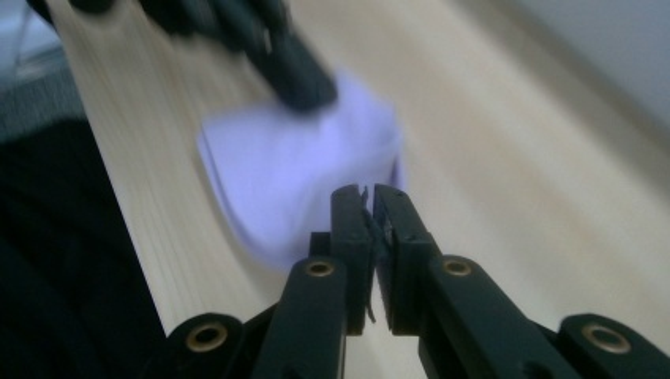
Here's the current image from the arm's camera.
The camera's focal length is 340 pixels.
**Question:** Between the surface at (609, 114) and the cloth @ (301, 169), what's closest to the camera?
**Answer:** The cloth @ (301, 169) is the nearer one.

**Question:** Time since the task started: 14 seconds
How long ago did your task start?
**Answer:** The task started 14 seconds ago.

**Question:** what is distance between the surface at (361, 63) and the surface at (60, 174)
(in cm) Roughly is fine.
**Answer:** They're about 26 centimetres apart.

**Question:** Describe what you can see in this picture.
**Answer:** A black gripper is in front of a blurry, folded-looking lilac item on a pale wood-look surface, with another dark gripper-like object touching it from above.

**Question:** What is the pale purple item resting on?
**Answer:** It is resting on a light wood-look surface.

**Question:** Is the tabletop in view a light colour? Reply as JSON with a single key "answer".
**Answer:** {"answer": "yes"}

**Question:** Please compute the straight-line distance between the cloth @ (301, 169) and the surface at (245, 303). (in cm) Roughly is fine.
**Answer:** 6 centimetres

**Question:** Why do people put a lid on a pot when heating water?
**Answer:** A lid keeps heat in, so the water boils sooner.

